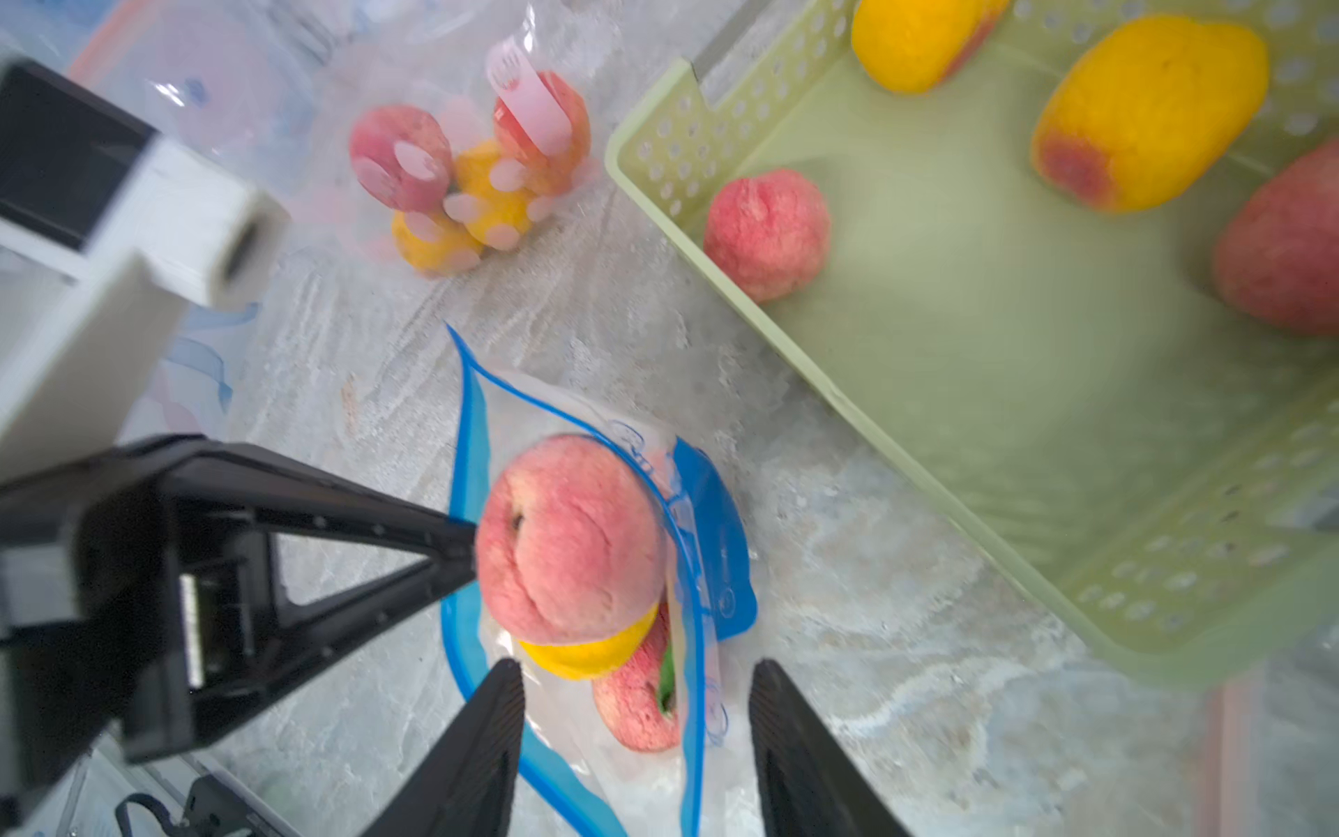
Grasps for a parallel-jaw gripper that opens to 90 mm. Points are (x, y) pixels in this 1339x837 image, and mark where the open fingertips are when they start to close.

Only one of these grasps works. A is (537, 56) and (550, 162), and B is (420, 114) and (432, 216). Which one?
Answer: B

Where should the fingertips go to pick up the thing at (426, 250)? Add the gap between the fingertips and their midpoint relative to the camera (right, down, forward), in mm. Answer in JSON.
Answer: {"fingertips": [[388, 230], [434, 104]], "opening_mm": 87, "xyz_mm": [-149, -154, 307]}

